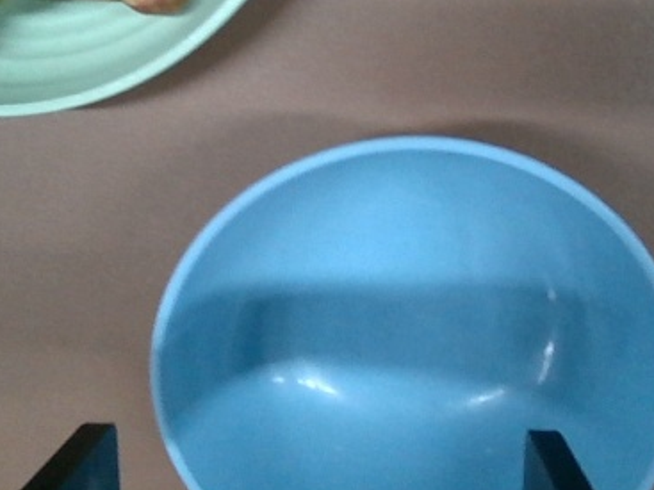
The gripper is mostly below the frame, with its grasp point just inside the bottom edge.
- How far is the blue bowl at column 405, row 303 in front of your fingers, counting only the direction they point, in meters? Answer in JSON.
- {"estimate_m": 0.061}
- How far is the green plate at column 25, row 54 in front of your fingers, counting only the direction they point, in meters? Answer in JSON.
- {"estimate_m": 0.046}
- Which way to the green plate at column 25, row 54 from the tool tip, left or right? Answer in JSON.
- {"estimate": "left"}
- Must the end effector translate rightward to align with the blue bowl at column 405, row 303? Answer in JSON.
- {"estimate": true}
